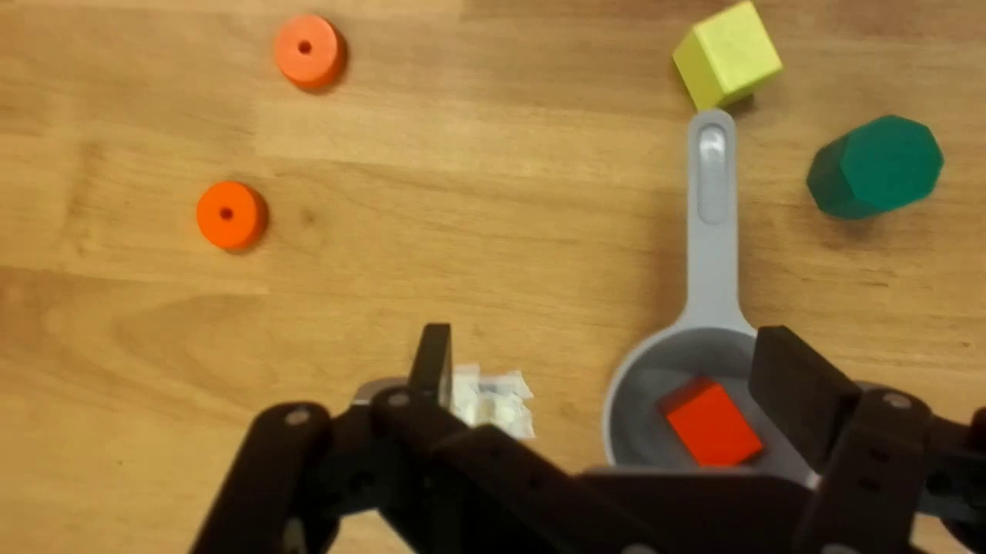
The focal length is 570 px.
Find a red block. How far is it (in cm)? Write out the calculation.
Location: (712, 422)
Endpoints: (685, 446), (736, 408)
Apparent size = √((736 − 685)² + (446 − 408)²) = 64 px
True size ≈ 2.7 cm
Depth = focal length × true size ÷ apparent size = 570 × 2.7 ÷ 64 = 24.0 cm
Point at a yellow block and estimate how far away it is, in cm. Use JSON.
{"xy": [728, 58], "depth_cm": 25.2}
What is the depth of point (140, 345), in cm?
32.4
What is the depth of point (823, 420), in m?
0.127
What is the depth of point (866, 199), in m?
0.237
